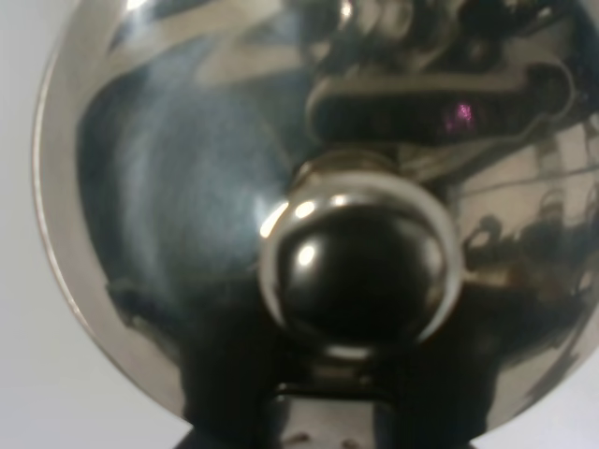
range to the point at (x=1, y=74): 37.1 centimetres.
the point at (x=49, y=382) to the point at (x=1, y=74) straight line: 20.5 centimetres.
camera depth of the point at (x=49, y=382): 38.5 centimetres.
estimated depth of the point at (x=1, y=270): 38.0 centimetres.
